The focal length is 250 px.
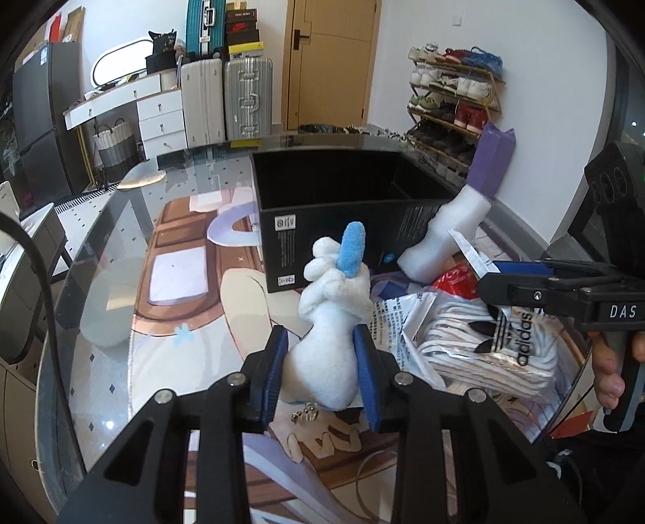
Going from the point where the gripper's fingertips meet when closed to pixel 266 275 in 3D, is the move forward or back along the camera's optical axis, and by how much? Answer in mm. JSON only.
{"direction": "forward", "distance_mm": 45}

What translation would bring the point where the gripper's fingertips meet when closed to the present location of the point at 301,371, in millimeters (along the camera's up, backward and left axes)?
(-9, 32, 8)

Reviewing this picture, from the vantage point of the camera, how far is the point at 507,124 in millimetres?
1009

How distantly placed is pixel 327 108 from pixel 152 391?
259.4cm

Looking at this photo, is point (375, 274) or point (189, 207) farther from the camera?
point (189, 207)

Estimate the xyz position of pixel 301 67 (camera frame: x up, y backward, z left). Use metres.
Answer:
(1.818, -1.705, 0.176)

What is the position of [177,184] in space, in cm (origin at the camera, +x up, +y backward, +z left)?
(13.1, -32.7, 22.5)

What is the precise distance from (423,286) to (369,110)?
2.661 meters

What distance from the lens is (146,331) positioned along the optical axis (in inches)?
5.92

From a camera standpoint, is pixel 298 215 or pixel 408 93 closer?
pixel 298 215

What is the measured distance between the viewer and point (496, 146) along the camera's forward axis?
38.45 inches

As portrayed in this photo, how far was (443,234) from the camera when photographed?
0.178m

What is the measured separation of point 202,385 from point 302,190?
21.1 centimetres

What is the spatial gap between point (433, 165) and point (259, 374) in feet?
1.913

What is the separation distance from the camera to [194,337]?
15.5cm

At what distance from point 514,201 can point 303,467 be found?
173.0 cm

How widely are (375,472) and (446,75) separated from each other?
1.891 m

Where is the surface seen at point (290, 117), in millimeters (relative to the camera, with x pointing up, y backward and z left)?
(1440, -2053, 298)

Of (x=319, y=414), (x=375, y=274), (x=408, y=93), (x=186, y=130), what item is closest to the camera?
(x=319, y=414)

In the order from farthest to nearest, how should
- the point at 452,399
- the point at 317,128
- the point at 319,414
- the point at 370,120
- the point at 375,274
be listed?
1. the point at 370,120
2. the point at 317,128
3. the point at 375,274
4. the point at 319,414
5. the point at 452,399

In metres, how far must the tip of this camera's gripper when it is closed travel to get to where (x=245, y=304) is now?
0.076

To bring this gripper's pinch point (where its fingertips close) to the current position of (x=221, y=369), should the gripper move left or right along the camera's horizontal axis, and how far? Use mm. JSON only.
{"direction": "left", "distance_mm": 65}

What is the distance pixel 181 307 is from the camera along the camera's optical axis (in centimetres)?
17.1

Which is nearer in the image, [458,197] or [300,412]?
[300,412]

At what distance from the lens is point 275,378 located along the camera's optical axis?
0.089 meters

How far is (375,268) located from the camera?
208 millimetres

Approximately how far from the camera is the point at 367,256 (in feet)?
0.632
